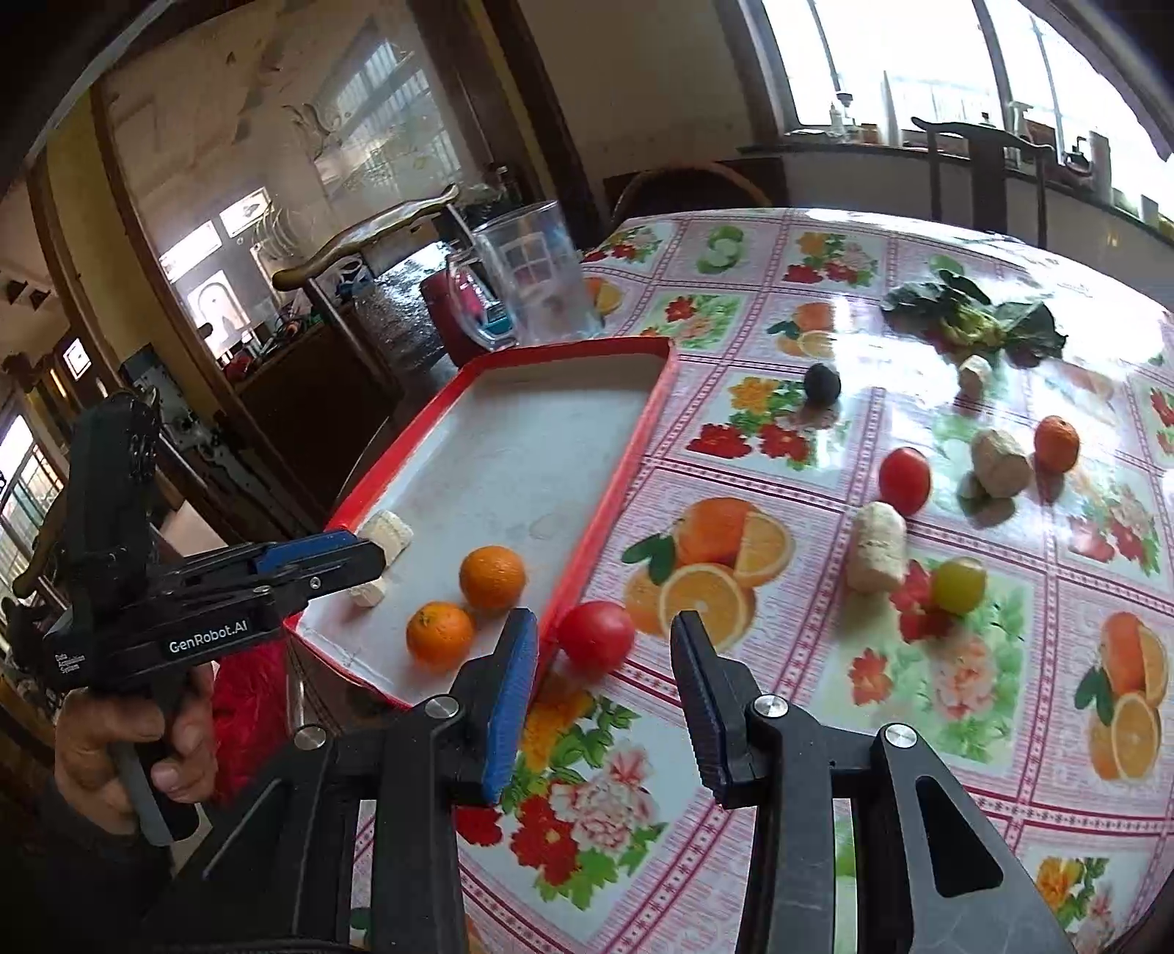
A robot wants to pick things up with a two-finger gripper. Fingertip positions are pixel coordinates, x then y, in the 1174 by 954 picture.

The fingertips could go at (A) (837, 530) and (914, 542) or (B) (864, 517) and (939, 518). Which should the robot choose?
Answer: A

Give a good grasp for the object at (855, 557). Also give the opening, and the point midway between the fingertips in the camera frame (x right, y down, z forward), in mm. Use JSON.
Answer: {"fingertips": [[825, 553], [921, 569]], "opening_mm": 49, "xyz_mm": [127, 26, 179]}

